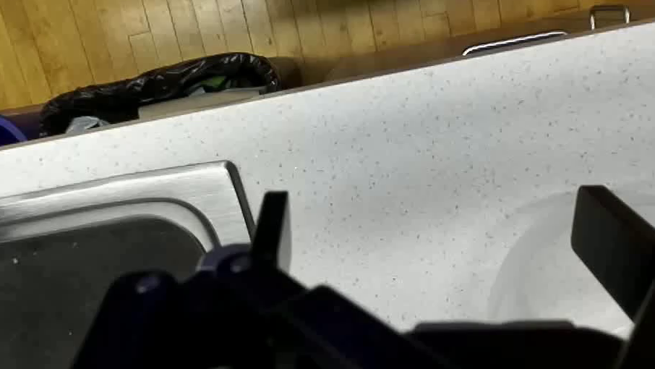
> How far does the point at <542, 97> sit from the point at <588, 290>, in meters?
Approximately 0.169 meters.
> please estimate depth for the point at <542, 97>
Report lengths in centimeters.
Somewhere near 39.9 centimeters.
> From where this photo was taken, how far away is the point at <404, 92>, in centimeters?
It's 40.6 centimeters away.
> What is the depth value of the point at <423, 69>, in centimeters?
Roughly 40.1 centimeters from the viewpoint.
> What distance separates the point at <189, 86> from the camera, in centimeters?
81.9 centimeters.
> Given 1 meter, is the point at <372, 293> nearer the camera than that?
Yes
